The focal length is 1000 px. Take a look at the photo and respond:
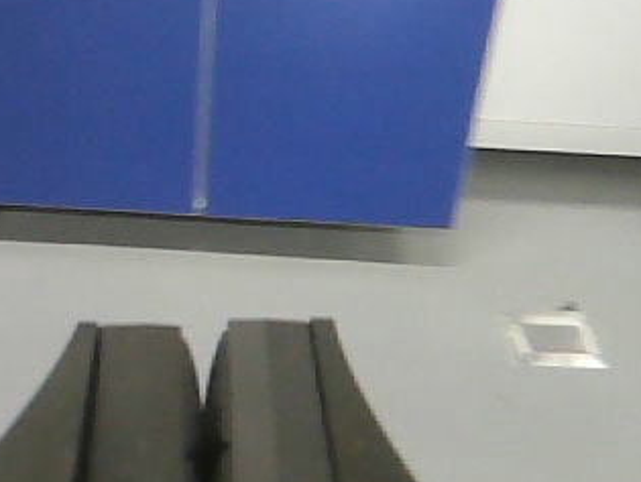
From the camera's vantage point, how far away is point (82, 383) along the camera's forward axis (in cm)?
10.8

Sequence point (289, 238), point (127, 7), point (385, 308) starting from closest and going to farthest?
point (127, 7) < point (385, 308) < point (289, 238)

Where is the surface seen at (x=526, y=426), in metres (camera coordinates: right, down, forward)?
(0.259, 0.234, 1.368)

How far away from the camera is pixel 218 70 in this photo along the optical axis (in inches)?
54.19

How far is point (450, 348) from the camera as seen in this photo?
1.47 m

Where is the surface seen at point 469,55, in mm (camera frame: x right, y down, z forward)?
(202, -253, 1386)

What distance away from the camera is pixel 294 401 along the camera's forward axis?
0.11 m

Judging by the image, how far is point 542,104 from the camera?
183.7 cm

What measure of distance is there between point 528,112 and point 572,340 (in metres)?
0.49

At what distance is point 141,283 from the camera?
1.51 metres

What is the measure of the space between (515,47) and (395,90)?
1.442 ft

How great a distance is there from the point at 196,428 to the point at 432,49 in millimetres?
1312

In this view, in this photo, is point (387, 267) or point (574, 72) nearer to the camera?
point (387, 267)

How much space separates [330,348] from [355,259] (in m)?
1.50

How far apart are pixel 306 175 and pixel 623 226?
1.950 ft

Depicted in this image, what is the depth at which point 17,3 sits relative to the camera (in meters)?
1.30

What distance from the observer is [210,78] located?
1.39m

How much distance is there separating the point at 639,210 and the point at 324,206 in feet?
2.00

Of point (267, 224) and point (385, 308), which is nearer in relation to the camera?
point (385, 308)

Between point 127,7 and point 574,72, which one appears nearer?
point 127,7

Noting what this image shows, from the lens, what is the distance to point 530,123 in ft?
6.09

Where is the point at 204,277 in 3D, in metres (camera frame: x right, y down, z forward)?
(-0.178, 0.057, 1.545)

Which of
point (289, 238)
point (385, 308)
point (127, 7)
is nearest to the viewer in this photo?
point (127, 7)
